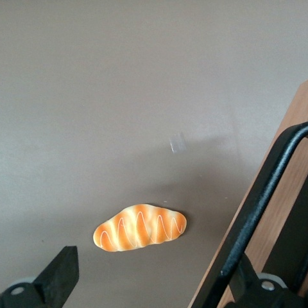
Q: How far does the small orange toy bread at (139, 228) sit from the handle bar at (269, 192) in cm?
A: 27.1
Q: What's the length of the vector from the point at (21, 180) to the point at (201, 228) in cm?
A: 28.5
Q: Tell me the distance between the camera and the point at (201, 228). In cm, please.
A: 38.3
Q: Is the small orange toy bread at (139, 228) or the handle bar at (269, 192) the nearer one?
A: handle bar
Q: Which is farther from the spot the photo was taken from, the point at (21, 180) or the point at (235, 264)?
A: point at (21, 180)
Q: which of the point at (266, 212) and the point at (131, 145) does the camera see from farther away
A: point at (131, 145)
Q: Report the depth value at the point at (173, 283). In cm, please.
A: 37.7
